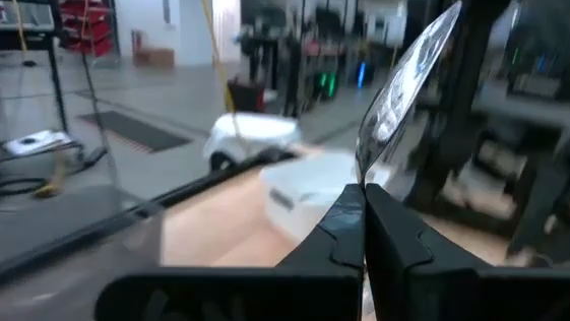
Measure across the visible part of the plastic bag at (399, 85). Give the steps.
Actual size ≈ 1.1 cm
Endpoints: (387, 79), (417, 94)
Size in the image = sqrt((417 - 387)^2 + (94 - 79)^2) = 34 px
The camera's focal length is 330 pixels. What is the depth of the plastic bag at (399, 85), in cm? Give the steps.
Depth = focal length * actual size / size in the image = 330 * 1.1 / 34 = 10.7 cm
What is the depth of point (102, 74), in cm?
525.5
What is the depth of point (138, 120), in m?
3.586
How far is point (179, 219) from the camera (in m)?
0.523
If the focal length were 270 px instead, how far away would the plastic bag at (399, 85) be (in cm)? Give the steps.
Depth = focal length * actual size / size in the image = 270 * 1.1 / 34 = 8.7 cm
